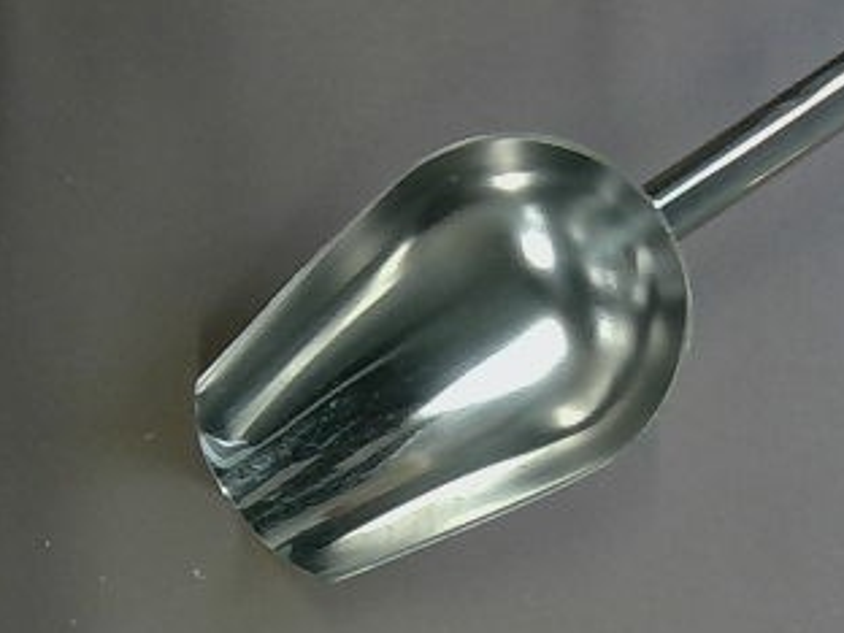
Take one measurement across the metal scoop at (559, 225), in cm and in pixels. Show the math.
Actual span ≈ 8.2 cm
Edge pixels: (485, 139), (677, 362)
Apparent span = sqrt((677 - 485)^2 + (362 - 139)^2) = 294 px
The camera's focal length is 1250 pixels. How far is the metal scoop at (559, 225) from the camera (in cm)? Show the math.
Distance = focal length * actual span / apparent span = 1250 * 8.2 / 294 = 34.9 cm
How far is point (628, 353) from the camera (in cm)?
36.0
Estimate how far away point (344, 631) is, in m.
0.383
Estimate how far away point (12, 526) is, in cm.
37.0
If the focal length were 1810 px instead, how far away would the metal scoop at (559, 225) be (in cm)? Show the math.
Distance = focal length * actual span / apparent span = 1810 * 8.2 / 294 = 50.5 cm
